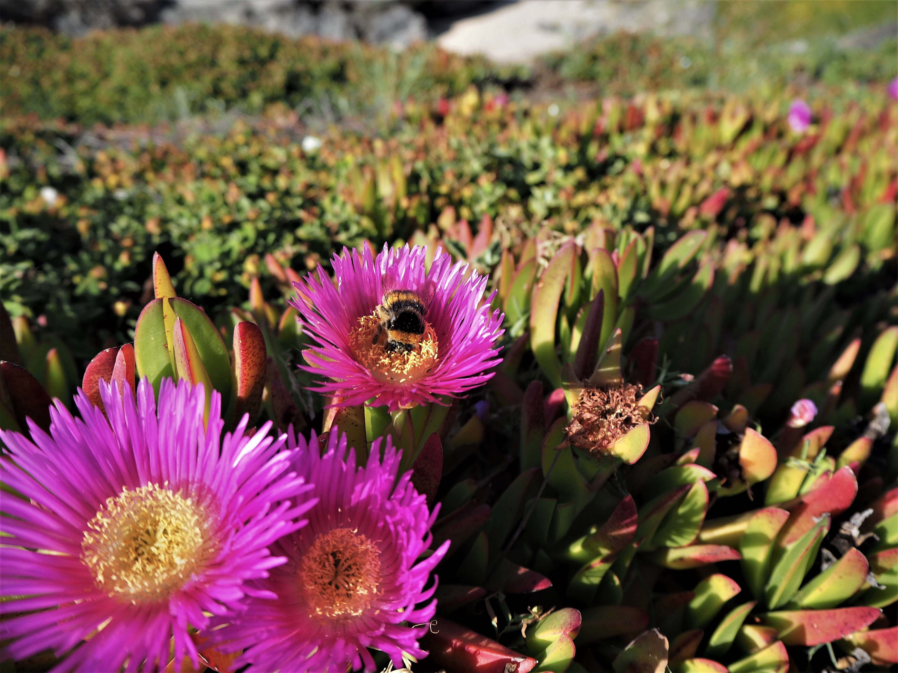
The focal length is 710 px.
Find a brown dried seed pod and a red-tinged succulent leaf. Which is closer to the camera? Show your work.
Brown dried seed pod: pixel (604, 416), depth ≈ 22.4 cm
Red-tinged succulent leaf: pixel (550, 310), depth ≈ 26.0 cm
Compare the depths: 22.4 < 26.0
Closer: brown dried seed pod
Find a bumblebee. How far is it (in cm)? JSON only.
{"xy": [401, 320], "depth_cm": 19.7}
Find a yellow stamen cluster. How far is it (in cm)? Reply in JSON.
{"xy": [145, 543], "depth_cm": 16.9}
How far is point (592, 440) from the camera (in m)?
0.224
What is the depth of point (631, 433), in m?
0.214
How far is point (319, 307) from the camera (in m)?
0.185
